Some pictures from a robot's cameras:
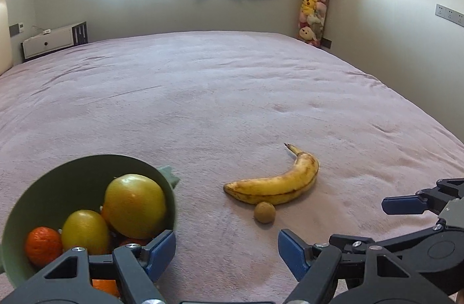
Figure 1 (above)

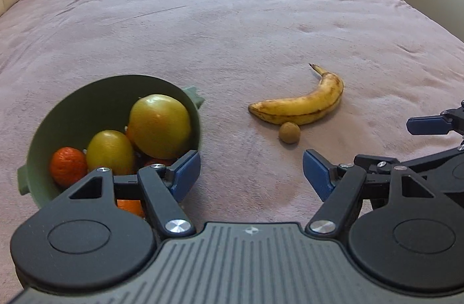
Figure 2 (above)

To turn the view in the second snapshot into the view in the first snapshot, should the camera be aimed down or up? up
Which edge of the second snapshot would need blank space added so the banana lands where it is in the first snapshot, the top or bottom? top
